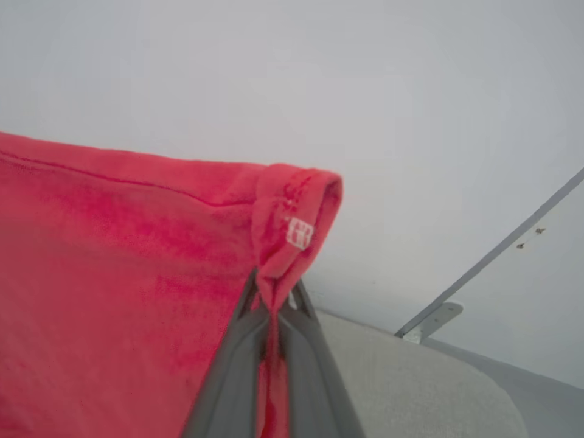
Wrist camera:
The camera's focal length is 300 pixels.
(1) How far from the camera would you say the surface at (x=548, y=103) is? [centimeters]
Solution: 30.0
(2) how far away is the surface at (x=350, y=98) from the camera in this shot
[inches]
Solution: 12.5
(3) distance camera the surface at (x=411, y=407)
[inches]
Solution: 14.8
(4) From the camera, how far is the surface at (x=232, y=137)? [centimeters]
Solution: 37.0
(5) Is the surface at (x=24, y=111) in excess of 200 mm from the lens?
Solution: Yes
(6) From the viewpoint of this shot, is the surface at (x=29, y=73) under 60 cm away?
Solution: Yes
